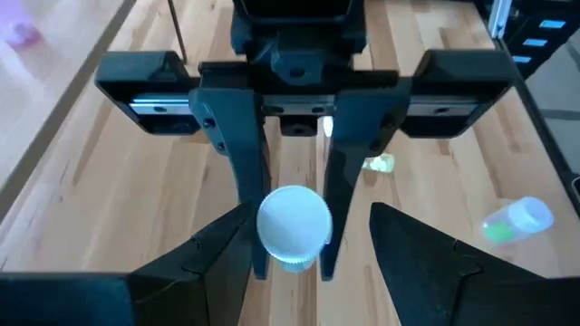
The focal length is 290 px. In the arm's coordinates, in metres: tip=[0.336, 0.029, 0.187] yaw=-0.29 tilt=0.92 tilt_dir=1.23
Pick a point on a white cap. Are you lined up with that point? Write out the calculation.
White cap: pixel (294, 220)
Where the gripper would land, going straight down: (319, 216)
Gap right in the picture ~ -0.010 m
Gap up in the picture ~ -0.003 m
Picture right, in the arm's axes = (cos(yaw), sin(yaw)) = (cos(-0.29), sin(-0.29)) = (0.958, -0.286)
Picture up, in the arm's axes = (-sin(yaw), cos(yaw)) = (0.286, 0.958)
Move = gap right * picture right + gap up * picture up = -0.010 * (0.958, -0.286) + (-0.003) * (0.286, 0.958) = (-0.010, 0.000) m
Target = tip + move = (0.336, 0.029) + (-0.010, 0.000) = (0.326, 0.029) m
Distance to move = sqrt((-0.010)**2 + 0.000**2) = 0.010 m
Lined up (within 0.02 m)? 0.010 < 0.02, so yes
